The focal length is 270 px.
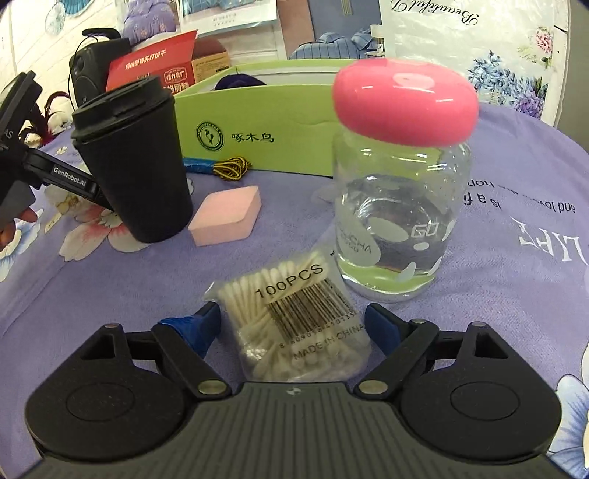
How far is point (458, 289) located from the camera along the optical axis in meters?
0.150

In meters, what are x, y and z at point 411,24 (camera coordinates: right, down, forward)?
(0.181, -0.333, 0.297)

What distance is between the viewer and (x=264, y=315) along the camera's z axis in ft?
0.393

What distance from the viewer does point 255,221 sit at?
0.704 feet

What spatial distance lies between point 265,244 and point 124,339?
0.436 feet

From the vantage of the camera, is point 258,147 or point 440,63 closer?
point 258,147

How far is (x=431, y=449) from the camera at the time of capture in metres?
0.035

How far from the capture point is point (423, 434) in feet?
0.127

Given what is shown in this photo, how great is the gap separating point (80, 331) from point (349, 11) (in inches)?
19.68

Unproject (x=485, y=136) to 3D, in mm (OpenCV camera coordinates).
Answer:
(261, -141, 290)

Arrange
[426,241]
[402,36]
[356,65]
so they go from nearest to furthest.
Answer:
[356,65] < [426,241] < [402,36]

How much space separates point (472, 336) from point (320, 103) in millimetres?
196

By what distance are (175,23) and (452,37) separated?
1.682 feet

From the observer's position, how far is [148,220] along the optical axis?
19.2 centimetres

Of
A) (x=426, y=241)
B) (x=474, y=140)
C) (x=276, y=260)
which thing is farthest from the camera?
(x=474, y=140)

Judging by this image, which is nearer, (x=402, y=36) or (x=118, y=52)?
(x=402, y=36)

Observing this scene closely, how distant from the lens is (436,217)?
0.367 feet

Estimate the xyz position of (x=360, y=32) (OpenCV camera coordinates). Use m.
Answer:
(0.103, -0.321, 0.327)

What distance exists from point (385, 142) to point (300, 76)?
295 mm

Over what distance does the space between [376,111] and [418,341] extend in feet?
0.262

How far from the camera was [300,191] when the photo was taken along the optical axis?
24.2cm

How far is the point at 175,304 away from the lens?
0.525 feet

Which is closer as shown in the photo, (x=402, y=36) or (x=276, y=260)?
(x=276, y=260)
